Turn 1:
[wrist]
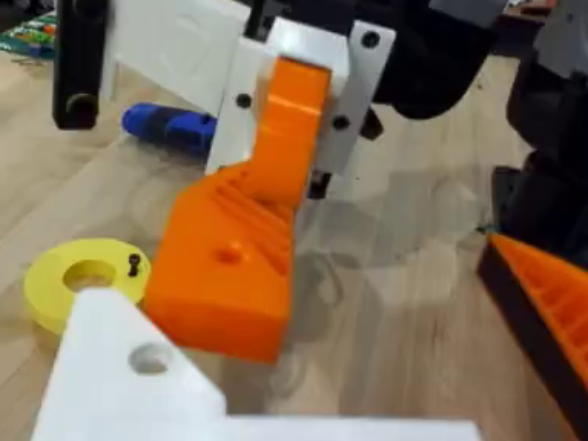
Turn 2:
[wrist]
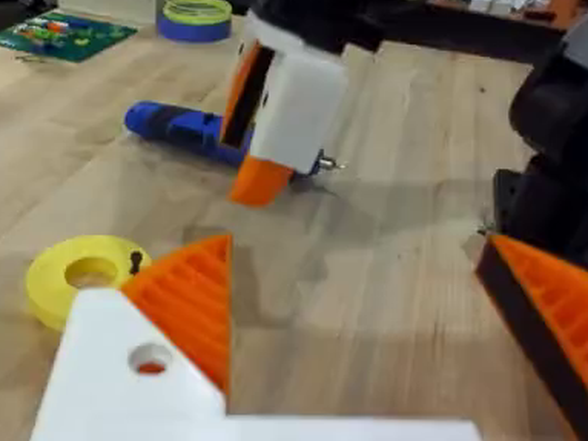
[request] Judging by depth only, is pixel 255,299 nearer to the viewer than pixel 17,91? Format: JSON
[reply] {"estimate": true}
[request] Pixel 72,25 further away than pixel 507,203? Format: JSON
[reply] {"estimate": true}
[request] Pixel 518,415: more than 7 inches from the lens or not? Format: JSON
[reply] {"estimate": true}
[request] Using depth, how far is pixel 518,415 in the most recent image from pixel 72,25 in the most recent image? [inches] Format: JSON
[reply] {"estimate_in": 30.8}
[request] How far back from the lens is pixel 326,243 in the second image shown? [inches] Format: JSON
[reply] {"estimate_in": 18.7}
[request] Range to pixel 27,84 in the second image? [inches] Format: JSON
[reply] {"estimate_in": 25.7}
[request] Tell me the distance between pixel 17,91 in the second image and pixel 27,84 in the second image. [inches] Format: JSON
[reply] {"estimate_in": 0.9}
